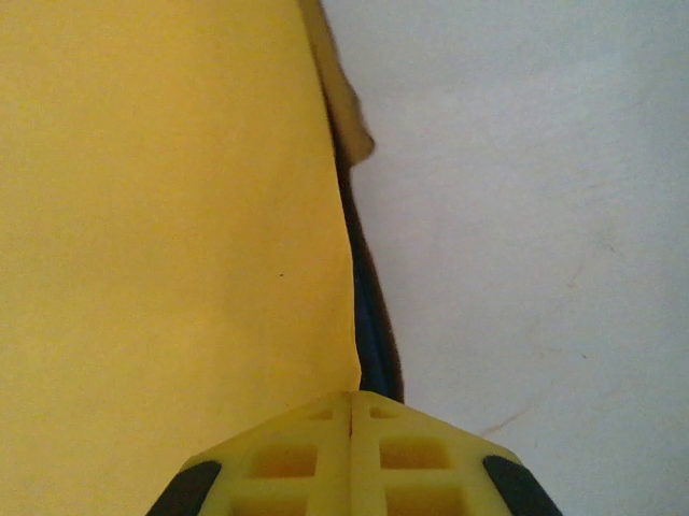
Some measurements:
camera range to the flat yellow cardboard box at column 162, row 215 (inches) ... 4.4
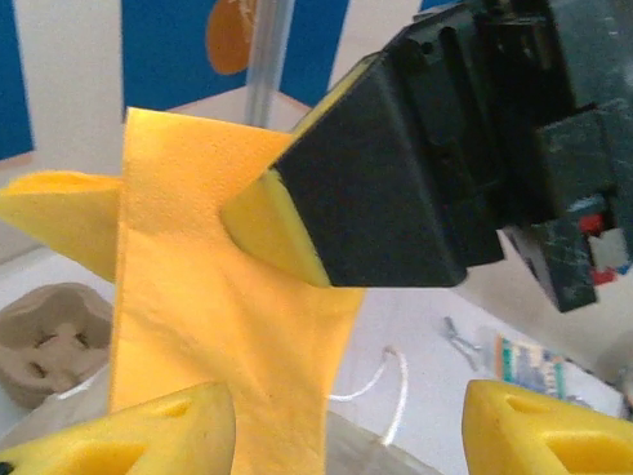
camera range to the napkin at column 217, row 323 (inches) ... 6.2
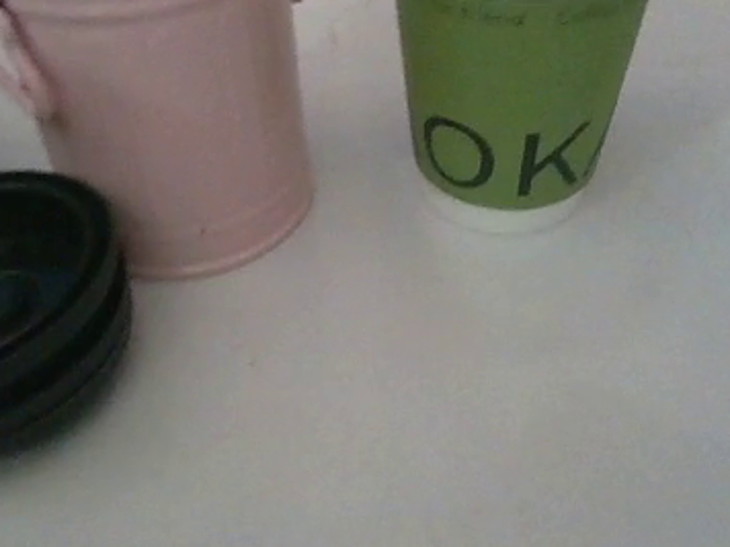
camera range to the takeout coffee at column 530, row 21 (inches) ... 8.5
